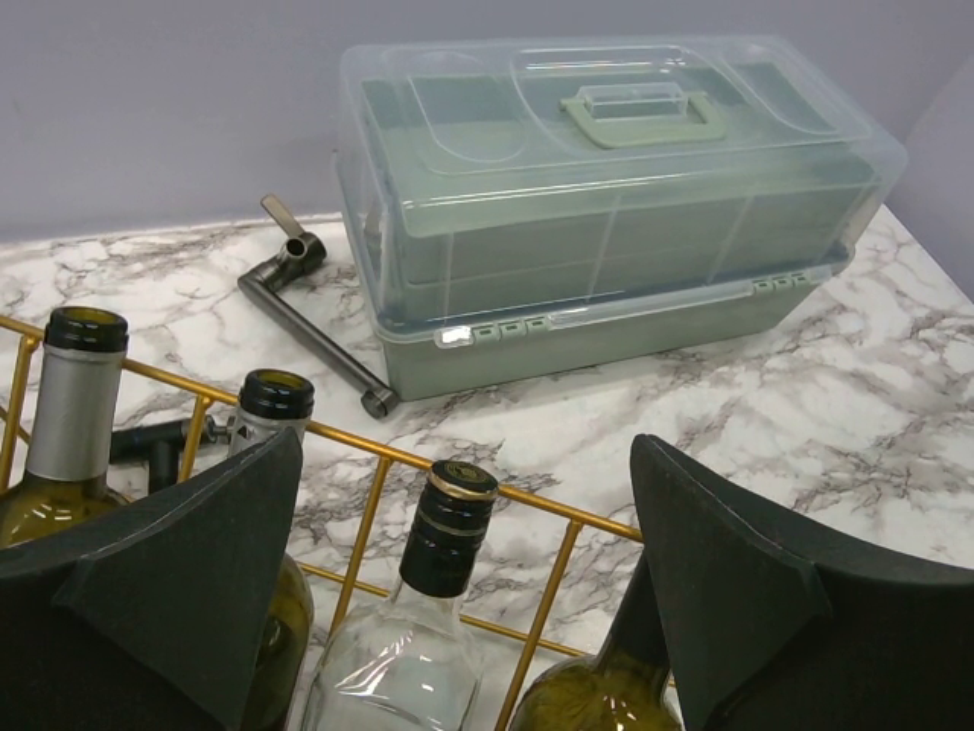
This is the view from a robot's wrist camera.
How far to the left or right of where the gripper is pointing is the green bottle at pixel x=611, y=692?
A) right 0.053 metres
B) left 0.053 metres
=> A
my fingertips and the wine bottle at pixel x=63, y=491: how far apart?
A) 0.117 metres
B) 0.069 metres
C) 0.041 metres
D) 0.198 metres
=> D
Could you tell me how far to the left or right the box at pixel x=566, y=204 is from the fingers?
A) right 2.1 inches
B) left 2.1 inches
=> A
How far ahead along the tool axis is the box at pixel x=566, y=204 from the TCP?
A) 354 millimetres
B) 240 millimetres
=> B
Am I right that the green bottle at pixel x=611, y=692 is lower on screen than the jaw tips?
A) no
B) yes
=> B
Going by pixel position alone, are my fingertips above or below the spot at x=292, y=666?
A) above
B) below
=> A
